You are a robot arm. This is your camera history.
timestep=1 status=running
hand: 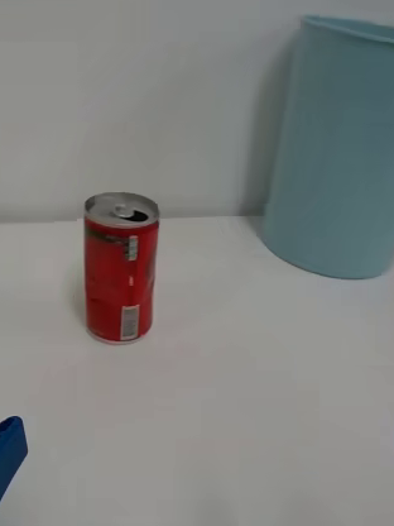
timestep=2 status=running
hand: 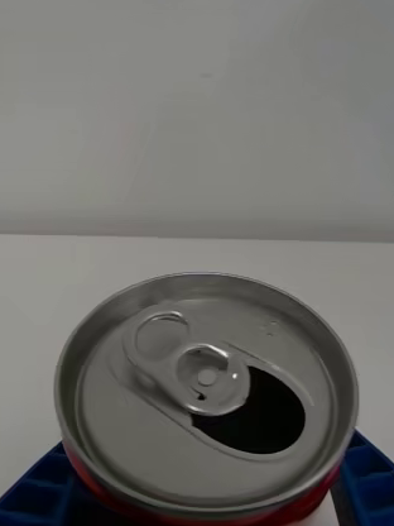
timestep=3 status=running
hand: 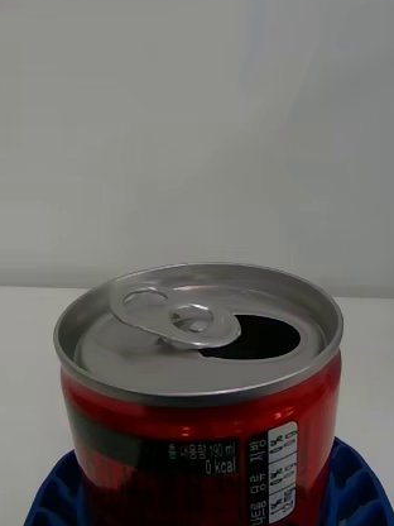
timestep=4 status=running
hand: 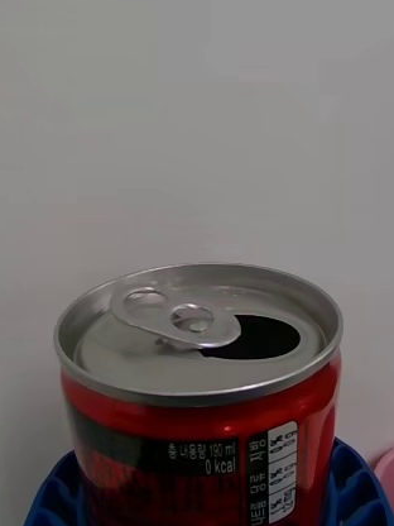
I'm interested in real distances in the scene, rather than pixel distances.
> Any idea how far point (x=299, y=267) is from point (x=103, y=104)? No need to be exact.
110mm
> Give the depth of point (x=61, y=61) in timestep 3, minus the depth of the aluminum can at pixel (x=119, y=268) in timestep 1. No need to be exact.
-58mm
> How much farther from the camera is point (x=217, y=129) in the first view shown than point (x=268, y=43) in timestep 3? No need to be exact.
265mm
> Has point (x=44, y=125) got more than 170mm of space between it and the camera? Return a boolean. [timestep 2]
true
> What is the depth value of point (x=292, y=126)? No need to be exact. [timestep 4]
195mm
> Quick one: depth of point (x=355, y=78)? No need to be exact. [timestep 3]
288mm
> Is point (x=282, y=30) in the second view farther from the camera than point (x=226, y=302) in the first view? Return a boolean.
false
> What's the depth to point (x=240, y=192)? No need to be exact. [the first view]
592mm
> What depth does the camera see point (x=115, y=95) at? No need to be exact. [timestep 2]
259mm
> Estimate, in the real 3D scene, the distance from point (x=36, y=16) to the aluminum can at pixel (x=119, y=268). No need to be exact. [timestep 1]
260mm
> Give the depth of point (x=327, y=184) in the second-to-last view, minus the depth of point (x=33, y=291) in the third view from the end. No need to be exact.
59mm
